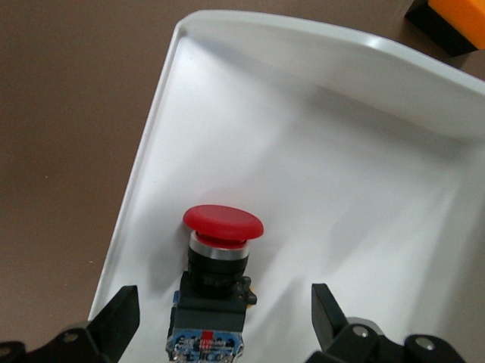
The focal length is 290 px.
Figure out the distance from the fingertips to the orange-yellow button. (in inches) Format: JSON
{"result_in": 12.6}
